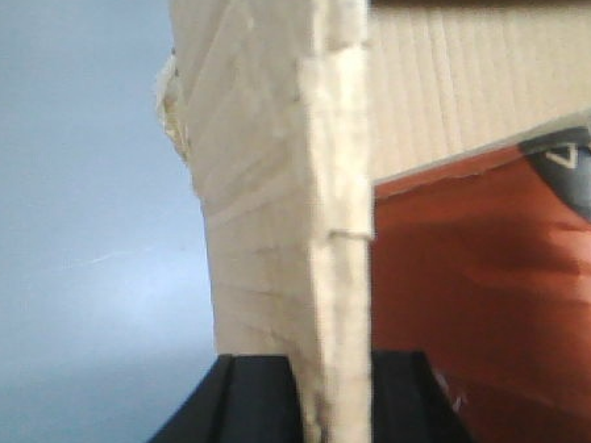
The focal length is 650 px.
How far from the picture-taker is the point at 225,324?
191 mm

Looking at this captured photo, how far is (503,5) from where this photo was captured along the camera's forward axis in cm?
31.0

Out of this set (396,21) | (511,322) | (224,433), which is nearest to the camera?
(224,433)

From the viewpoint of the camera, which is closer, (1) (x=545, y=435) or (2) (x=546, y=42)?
(1) (x=545, y=435)

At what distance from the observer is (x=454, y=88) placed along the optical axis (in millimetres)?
302

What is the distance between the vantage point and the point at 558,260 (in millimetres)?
145

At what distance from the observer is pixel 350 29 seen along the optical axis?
0.299ft

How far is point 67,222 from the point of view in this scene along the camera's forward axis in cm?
109.0

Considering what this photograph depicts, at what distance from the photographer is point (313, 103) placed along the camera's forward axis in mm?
94

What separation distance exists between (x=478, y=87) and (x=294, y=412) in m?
0.244

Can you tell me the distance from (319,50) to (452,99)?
0.223 metres

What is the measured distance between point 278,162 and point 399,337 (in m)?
0.141

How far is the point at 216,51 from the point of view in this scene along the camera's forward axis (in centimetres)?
14.9

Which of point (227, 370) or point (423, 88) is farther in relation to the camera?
point (423, 88)

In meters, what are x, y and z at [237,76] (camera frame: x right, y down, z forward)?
(-0.012, -0.029, 0.130)

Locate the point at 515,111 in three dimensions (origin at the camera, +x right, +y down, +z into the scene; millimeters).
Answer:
(105, -53, 308)

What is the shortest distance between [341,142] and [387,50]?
0.695ft
